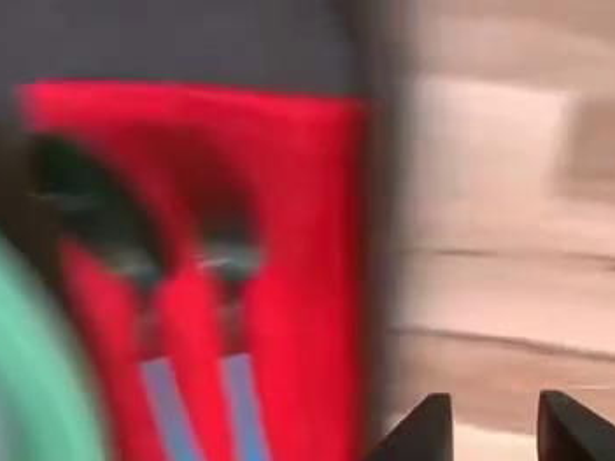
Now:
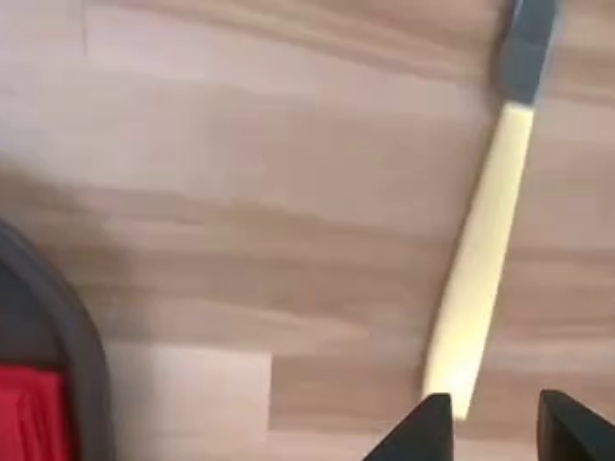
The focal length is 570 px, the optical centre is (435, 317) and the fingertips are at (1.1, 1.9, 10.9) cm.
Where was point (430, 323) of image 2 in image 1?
out of view
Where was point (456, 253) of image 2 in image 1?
out of view
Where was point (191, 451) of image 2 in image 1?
[467, 216]
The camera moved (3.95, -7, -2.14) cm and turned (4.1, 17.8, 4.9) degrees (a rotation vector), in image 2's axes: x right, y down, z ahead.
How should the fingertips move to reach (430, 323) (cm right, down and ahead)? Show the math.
Same point in image 1: out of view, so can't triangulate
Depth by eye: about 20.9 cm
Right of the camera = (x - centre x) * depth / focal length = (430 - 435) * 20.9 / 570 = -0.2 cm
Down from the camera = (y - centre y) * depth / focal length = (323 - 317) * 20.9 / 570 = 0.2 cm
Offset = (right, down, depth) - fingertips = (-0.2, 0.2, 20.9) - (1.1, 1.9, 10.9) = (-1.3, -1.7, 10.0) cm
Between the fingers? no
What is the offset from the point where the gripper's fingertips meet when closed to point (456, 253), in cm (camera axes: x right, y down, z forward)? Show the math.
Same point in image 1: out of view, so can't triangulate
Depth by eye: about 20.0 cm
Right of the camera = (x - centre x) * depth / focal length = (456 - 435) * 20.0 / 570 = 0.7 cm
Down from the camera = (y - centre y) * depth / focal length = (253 - 317) * 20.0 / 570 = -2.2 cm
Offset = (right, down, depth) - fingertips = (0.7, -2.2, 20.0) - (1.1, 1.9, 10.9) = (-0.4, -4.1, 9.1) cm
Between the fingers? no
